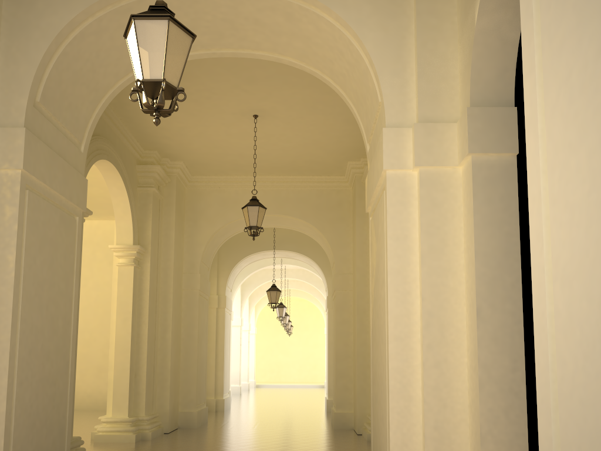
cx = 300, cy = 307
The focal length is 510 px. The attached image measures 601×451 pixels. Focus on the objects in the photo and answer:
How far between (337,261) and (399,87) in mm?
8502

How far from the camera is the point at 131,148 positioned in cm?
1140

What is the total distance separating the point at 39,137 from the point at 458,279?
4.54 metres

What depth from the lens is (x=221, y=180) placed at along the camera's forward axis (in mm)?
13683

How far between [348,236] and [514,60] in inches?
356

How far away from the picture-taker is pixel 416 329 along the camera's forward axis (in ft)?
16.0

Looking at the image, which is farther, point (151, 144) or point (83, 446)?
point (151, 144)

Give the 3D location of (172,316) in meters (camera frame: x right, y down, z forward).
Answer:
(-3.12, 0.21, 12.49)

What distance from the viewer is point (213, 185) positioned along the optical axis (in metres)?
13.7

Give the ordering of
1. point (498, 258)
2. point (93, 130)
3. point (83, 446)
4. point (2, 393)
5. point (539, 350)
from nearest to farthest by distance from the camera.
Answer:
point (539, 350) → point (498, 258) → point (2, 393) → point (93, 130) → point (83, 446)

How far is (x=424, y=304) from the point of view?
15.7 feet

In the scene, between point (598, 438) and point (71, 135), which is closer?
point (598, 438)

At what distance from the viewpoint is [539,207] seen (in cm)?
173

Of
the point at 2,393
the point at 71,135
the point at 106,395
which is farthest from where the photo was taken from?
the point at 106,395

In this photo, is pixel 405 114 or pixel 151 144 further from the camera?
pixel 151 144

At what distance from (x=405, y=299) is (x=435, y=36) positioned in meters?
2.63

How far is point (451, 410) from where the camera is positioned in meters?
4.69

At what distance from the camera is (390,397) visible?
15.8ft

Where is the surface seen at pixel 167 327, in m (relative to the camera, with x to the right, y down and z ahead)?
(-3.22, 0.49, 12.43)

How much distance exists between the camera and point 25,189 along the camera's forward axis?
5155mm

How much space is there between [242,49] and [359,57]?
1.85 meters

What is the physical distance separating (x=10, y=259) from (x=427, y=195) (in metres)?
4.07

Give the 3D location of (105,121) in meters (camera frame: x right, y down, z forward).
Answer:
(-3.81, -3.63, 10.02)
